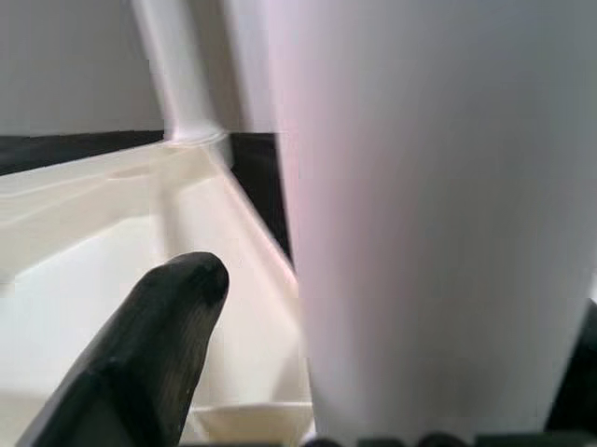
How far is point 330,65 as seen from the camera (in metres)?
0.043

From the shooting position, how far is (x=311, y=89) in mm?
52

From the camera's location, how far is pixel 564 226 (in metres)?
0.064

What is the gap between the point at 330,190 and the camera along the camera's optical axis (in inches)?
2.23

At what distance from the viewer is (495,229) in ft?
0.182

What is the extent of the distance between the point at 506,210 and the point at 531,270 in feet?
0.047

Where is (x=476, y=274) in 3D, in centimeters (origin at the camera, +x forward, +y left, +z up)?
(5.8, -2.7, -0.9)

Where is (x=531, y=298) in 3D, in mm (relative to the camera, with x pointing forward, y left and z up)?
(64, -40, -14)

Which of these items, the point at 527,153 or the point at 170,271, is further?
the point at 170,271

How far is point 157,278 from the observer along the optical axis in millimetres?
78

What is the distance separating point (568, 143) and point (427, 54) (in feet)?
0.083

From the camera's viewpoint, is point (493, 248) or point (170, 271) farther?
point (170, 271)

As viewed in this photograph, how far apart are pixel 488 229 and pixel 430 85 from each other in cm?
2.5

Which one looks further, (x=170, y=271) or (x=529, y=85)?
(x=170, y=271)

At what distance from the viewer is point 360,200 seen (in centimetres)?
5.6

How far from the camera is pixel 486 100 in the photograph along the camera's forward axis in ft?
0.180

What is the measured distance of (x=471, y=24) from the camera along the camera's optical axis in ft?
0.153

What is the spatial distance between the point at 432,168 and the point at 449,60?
0.019 metres

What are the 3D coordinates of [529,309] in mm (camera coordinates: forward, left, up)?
(65, -40, -16)
